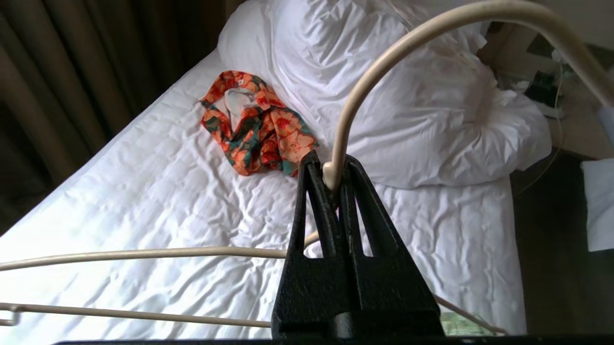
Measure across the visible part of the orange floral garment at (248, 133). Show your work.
Actual size ≈ 22.8 cm
Opposite edges: (226, 157), (280, 101)
Apparent size = √((280 − 226)² + (157 − 101)²) = 78 px
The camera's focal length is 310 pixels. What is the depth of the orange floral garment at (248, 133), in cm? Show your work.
Distance from the camera = focal length × actual size ÷ apparent size = 310 × 22.8 ÷ 78 = 90.6 cm
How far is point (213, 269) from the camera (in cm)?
68.9
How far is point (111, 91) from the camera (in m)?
1.474
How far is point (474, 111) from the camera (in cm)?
89.4
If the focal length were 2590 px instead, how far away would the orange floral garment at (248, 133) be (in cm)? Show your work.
Distance from the camera = focal length × actual size ÷ apparent size = 2590 × 22.8 ÷ 78 = 757.1 cm
